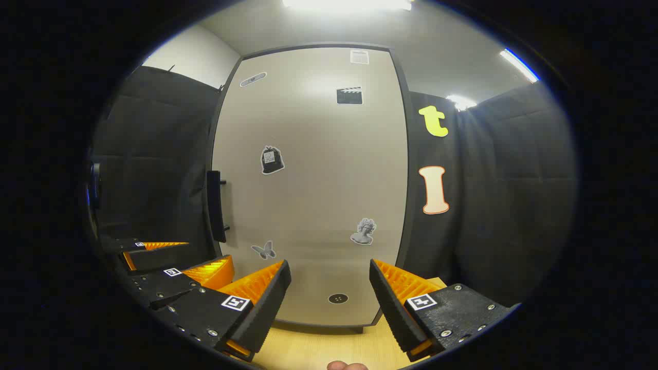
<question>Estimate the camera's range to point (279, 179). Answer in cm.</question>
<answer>26.3 centimeters.</answer>
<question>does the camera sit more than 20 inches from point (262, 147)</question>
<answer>No.</answer>
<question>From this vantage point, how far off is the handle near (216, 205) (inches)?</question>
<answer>9.7 inches.</answer>
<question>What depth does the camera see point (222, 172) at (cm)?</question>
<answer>26.9 centimeters.</answer>
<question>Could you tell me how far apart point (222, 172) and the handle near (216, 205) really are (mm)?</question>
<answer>74 millimeters.</answer>
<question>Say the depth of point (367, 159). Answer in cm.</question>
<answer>24.8 centimeters.</answer>
